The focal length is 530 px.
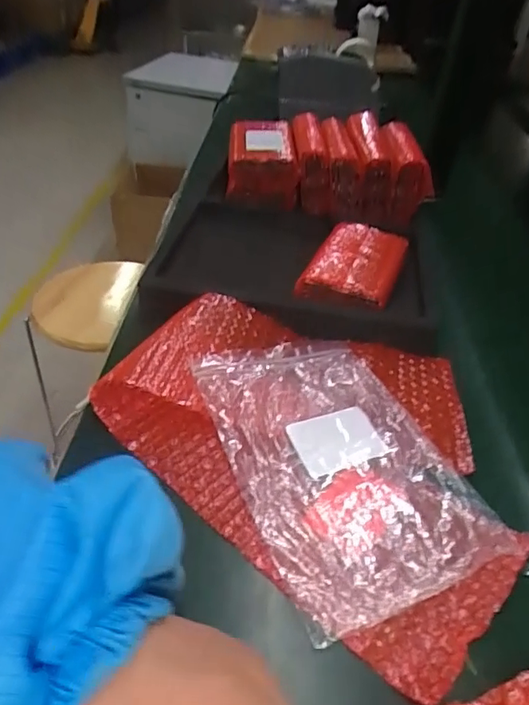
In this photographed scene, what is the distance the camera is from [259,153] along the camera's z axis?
0.708 metres

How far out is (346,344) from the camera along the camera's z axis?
0.514 meters

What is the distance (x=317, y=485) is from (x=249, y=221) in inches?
18.49

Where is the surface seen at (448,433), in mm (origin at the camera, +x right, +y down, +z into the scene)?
(154, 67, 443)

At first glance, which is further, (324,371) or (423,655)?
(324,371)

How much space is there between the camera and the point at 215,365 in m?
0.453

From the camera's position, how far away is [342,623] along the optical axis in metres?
0.312

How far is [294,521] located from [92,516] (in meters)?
0.184

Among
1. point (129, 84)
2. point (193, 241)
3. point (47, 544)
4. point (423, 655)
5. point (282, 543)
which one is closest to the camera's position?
point (47, 544)

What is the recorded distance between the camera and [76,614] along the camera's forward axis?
20.1cm

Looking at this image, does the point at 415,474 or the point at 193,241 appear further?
the point at 193,241

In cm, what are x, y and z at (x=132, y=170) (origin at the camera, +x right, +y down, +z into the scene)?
(-50.4, -69.6, 203.2)

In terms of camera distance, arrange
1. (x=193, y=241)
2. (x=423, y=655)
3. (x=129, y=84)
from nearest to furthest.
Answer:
(x=423, y=655), (x=193, y=241), (x=129, y=84)

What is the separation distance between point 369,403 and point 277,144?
420mm

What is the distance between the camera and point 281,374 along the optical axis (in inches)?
18.25

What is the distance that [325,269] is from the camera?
54.7 cm

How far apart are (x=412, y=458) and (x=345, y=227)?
1.015ft

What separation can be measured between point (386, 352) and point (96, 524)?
35.8 centimetres

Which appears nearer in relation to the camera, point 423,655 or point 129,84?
point 423,655

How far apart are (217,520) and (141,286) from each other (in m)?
0.264

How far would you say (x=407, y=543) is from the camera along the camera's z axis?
35.2 centimetres

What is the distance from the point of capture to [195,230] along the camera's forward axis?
75.9 cm

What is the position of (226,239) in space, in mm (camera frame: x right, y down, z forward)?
(-55, -165, 774)
